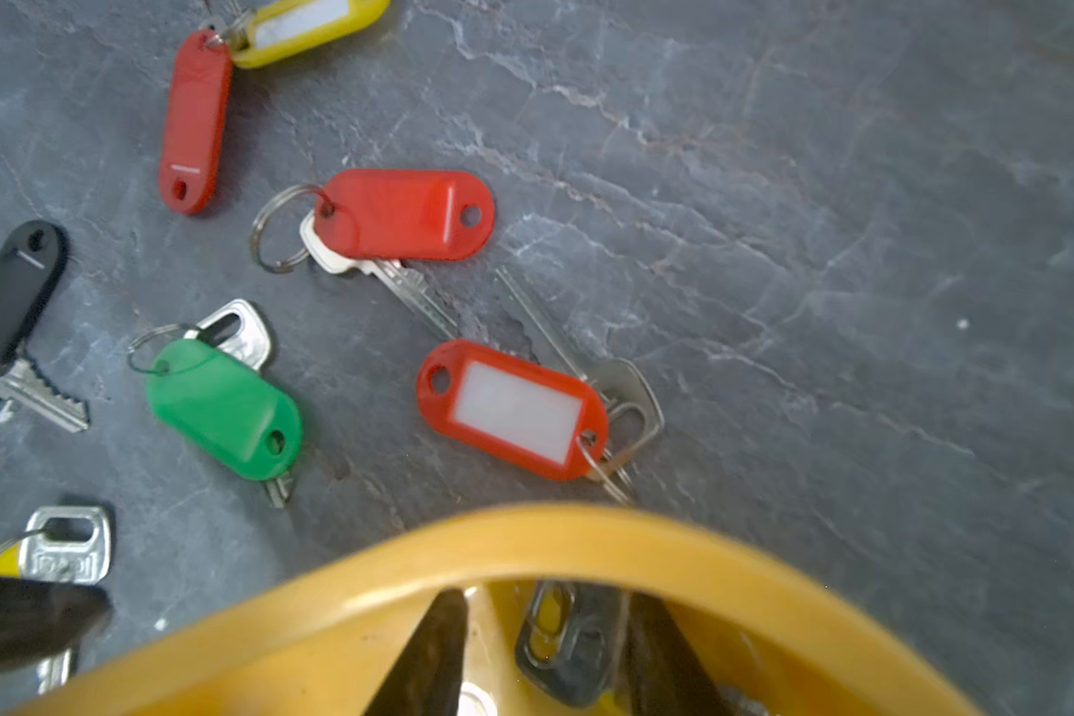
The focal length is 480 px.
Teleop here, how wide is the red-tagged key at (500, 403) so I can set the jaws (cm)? Roughly 2.2 cm.
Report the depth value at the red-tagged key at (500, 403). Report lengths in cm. That's 11.5 cm.
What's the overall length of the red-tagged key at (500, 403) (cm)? I make the red-tagged key at (500, 403) about 4.8 cm.
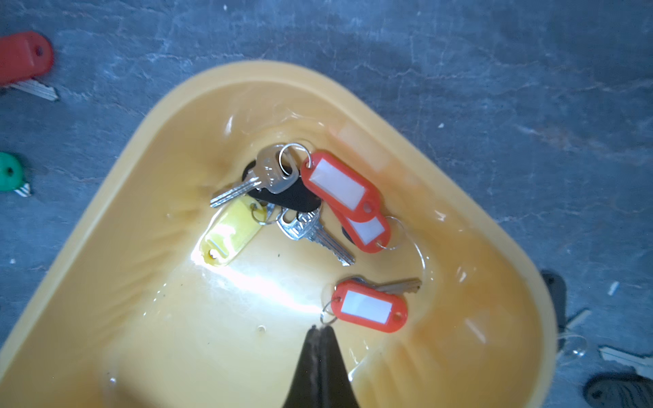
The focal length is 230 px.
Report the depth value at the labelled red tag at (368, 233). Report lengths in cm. That's 13.0 cm.
